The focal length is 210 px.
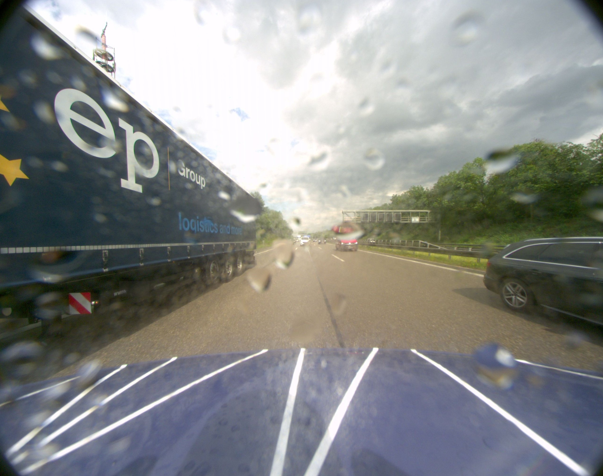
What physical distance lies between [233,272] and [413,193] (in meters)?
73.2

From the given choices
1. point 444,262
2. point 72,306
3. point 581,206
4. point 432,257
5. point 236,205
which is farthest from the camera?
point 581,206

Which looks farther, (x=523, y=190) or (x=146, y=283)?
(x=523, y=190)

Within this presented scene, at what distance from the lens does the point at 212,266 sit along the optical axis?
647 cm

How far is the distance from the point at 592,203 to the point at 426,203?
50323 mm

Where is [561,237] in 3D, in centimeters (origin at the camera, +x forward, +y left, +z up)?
(2759, -3369, 1)

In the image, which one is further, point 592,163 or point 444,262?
point 592,163

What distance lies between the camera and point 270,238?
259 ft

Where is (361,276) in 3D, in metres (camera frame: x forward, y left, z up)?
(8.93, -2.52, -1.63)

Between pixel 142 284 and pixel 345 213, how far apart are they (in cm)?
4916

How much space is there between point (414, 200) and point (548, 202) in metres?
31.9

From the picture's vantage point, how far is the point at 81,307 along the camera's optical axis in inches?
113

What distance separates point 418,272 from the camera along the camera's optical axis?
9557 mm

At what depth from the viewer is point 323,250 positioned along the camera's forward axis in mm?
27503

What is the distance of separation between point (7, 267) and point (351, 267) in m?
11.2

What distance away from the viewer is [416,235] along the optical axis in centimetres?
6620

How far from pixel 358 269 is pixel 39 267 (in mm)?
10284

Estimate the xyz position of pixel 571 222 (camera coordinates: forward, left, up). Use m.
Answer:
(29.97, -38.00, 2.21)

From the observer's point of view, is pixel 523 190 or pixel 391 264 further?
pixel 523 190

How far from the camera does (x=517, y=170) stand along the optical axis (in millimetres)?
35692

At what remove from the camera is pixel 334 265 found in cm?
1248

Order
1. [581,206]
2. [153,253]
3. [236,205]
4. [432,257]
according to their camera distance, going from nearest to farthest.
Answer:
[153,253], [236,205], [432,257], [581,206]

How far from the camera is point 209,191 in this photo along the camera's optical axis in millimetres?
6327
